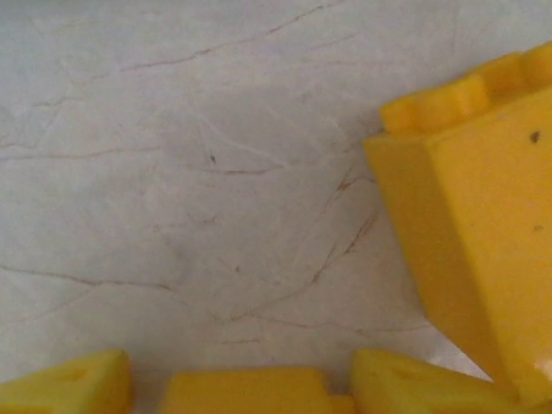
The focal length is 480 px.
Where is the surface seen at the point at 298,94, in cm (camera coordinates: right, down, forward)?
(0.4, -2.1, 8.9)

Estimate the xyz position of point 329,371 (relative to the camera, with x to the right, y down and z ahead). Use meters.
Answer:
(0.010, 0.032, 0.096)

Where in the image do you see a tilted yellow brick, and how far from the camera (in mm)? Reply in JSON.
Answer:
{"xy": [523, 216], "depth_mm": 62}

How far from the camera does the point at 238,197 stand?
90 mm

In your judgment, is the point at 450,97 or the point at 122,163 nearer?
the point at 450,97

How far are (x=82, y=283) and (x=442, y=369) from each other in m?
0.066

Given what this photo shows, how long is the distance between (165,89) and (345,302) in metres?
0.053

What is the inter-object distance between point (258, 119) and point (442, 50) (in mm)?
36

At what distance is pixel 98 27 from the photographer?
0.084 metres

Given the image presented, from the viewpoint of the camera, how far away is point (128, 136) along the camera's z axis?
0.087 metres

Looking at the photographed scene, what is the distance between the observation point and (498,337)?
0.211ft

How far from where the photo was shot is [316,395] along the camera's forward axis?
8.2 cm

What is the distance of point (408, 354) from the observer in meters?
0.097

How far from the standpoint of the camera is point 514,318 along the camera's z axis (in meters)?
0.064

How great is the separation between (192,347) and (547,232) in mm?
64

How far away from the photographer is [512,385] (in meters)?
0.066

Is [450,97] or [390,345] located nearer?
[450,97]

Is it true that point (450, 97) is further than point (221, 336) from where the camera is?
No
